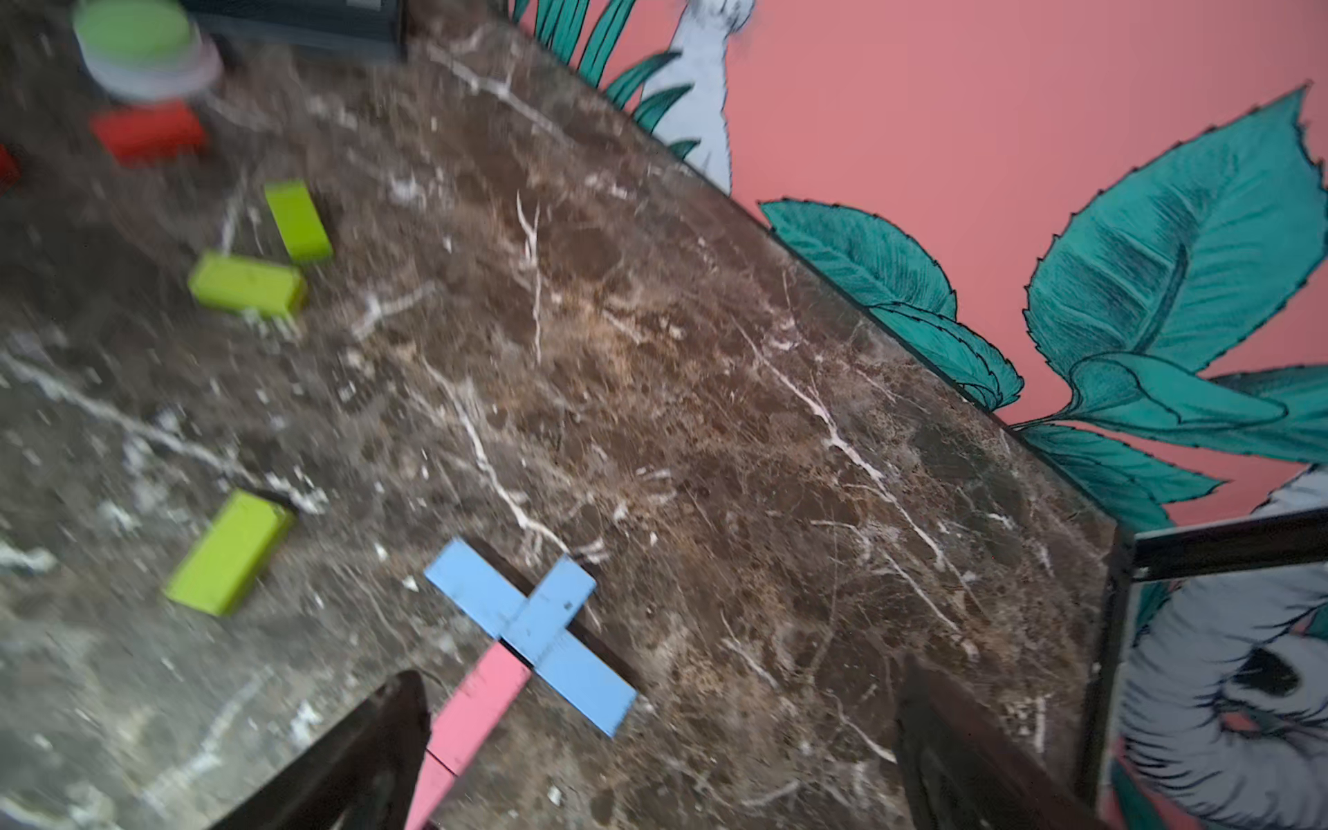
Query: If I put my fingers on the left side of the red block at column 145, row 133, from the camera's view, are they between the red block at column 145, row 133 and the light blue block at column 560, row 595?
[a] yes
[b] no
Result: b
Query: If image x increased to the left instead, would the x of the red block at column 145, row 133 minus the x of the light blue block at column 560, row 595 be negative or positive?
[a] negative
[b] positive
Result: b
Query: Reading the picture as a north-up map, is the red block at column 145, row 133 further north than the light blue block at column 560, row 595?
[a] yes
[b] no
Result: a
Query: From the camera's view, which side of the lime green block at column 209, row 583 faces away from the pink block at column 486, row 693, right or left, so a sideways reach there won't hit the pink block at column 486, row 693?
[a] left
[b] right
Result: a
